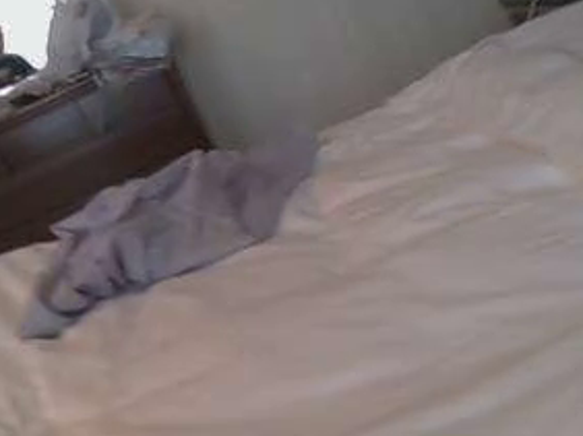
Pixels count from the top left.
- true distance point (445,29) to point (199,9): 108cm
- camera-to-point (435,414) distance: 59cm
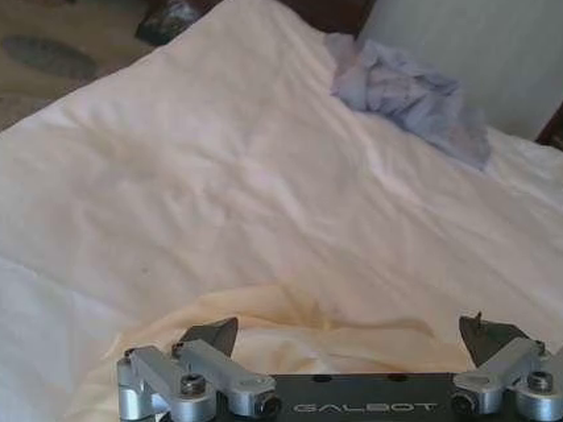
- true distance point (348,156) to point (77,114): 40cm
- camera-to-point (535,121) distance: 358cm
